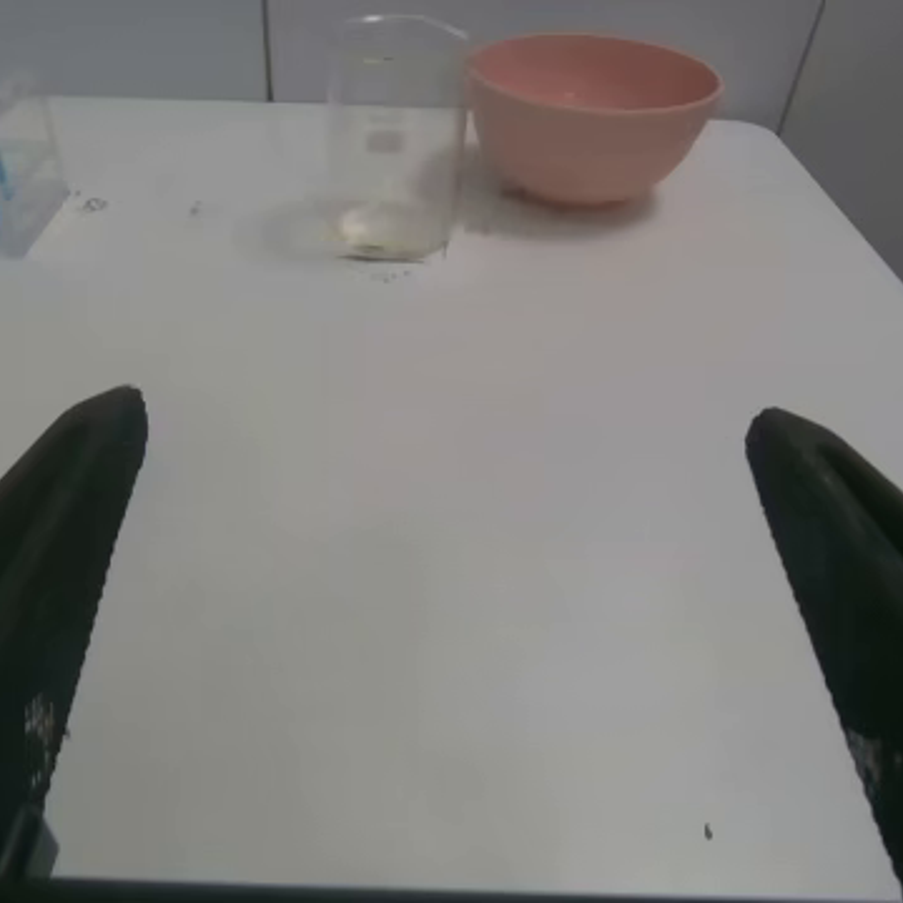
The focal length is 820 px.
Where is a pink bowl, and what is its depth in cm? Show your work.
Location: (615, 126)
Edge pixels: (475, 120), (706, 120)
Size in pixels = 706 − 475 = 231 px
True size ≈ 12.6 cm
Distance = focal length × true size / size in pixels = 820 × 12.6 / 231 = 44.7 cm
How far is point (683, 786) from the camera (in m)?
0.23
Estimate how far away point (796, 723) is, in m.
0.24
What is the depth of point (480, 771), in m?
0.23
